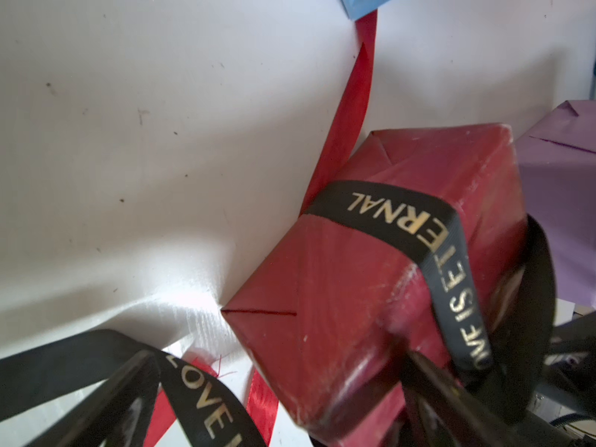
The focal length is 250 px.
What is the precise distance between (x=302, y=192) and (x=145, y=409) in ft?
0.38

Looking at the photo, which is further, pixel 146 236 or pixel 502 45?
pixel 502 45

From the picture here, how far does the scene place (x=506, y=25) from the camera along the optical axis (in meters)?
0.22

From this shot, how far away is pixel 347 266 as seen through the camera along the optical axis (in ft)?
0.34

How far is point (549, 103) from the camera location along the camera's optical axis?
0.956 ft

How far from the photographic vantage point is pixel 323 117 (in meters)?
0.15

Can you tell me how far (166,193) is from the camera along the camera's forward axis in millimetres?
110

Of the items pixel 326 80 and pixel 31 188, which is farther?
pixel 326 80

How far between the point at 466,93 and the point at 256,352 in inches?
9.40

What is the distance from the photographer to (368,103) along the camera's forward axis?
0.16 m

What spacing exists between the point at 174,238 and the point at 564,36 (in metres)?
0.41

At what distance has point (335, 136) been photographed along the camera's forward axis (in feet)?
0.50

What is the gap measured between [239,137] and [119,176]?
55mm

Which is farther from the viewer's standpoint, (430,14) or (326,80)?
(430,14)

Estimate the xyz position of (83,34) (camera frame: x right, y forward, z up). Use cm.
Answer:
(-7.9, 8.5, 6.5)

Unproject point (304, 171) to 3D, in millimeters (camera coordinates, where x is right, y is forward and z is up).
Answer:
(3, 146, 29)

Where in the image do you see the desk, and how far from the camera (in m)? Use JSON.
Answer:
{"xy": [190, 305], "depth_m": 0.125}

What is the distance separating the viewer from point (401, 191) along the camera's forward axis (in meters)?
0.11
